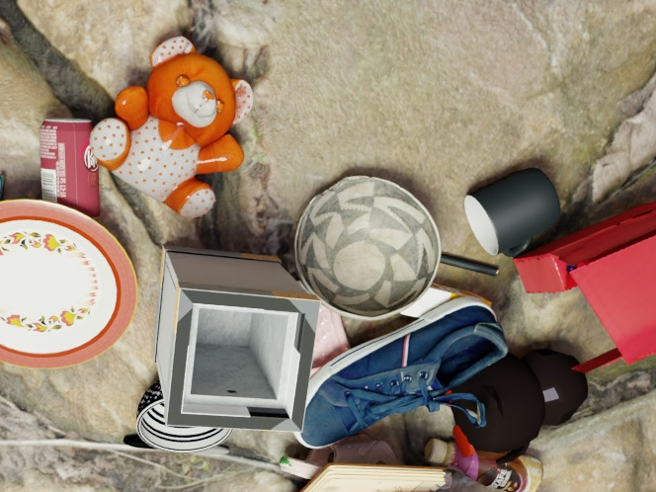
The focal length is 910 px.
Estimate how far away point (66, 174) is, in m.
0.995
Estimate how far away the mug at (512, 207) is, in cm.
116.4
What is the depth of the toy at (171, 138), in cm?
102.6
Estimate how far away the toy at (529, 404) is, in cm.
120.0
